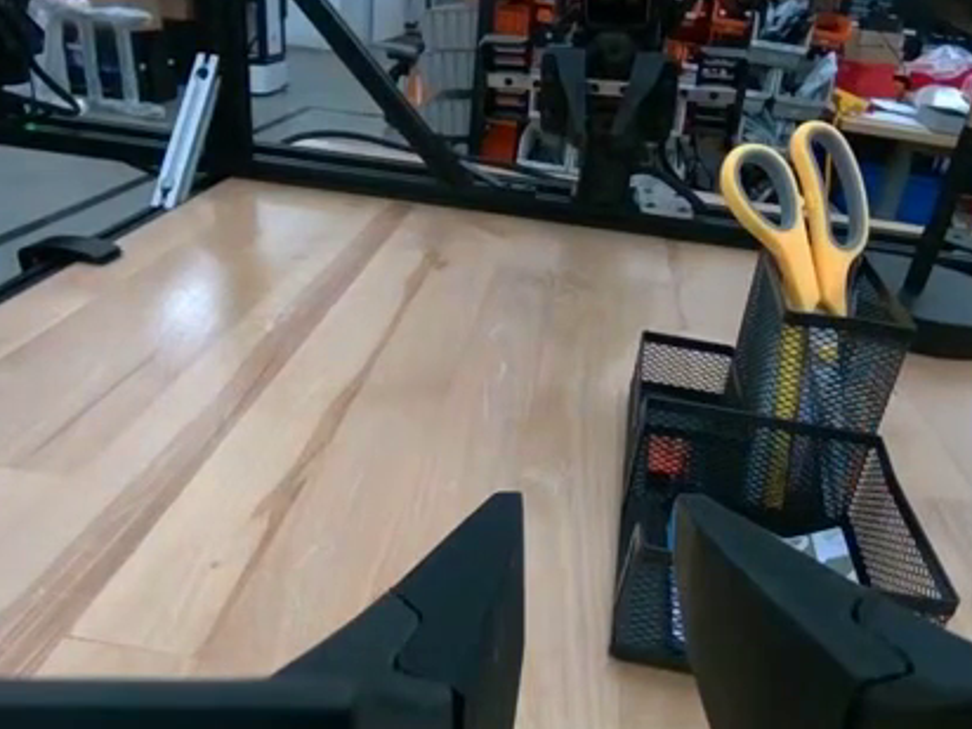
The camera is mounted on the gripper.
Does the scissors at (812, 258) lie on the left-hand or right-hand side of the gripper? Going by the photo, right.
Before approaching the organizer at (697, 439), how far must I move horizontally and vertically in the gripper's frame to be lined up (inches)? Move the gripper 2.6 in right and 3.2 in down.
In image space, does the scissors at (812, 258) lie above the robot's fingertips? Yes.
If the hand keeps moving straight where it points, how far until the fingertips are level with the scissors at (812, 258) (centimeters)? Looks like 22.4 cm.
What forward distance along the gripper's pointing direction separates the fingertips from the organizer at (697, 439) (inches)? Estimated 8.3 in.
